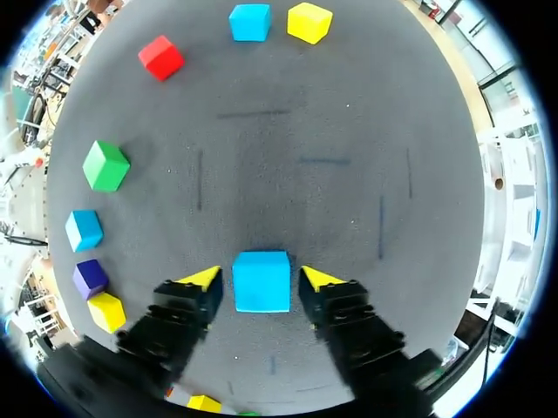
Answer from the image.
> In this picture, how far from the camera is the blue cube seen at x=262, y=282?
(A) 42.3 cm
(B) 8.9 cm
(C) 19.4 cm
B
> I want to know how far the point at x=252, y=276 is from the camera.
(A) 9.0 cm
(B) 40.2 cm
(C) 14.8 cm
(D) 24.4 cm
A
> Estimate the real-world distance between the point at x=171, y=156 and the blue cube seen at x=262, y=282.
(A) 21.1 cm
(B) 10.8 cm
B
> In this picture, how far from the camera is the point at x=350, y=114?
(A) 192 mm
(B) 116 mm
B
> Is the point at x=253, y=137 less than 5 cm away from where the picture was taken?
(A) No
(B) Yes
A
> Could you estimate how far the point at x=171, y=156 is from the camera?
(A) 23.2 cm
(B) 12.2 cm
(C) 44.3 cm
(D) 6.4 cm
B
